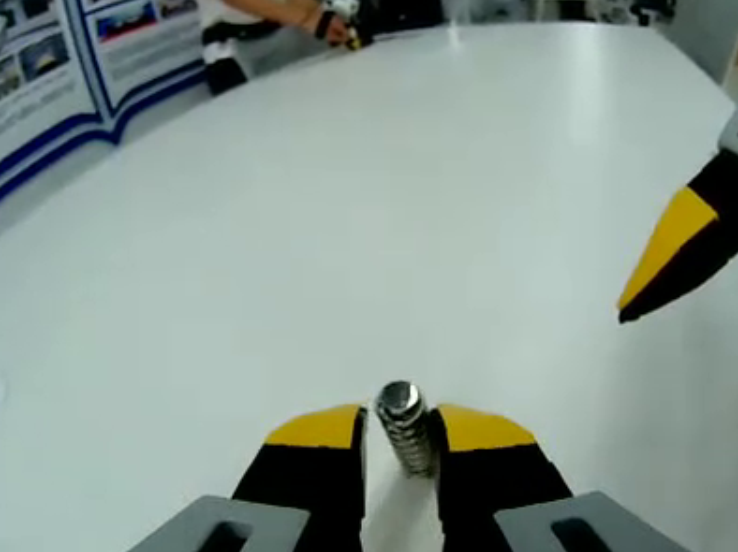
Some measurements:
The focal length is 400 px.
What distance is pixel (467,180) from the camera at, in centimeters? Just the number.
31.8

What depth does the camera see the spring-covered pin at, in centimeters? Just the number.
11.7

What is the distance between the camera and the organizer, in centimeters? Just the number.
not in view

How far are pixel (137,96) and pixel (463,32) from each other, in centimeters? Just the number.
170.9

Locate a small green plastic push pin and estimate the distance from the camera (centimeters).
not in view

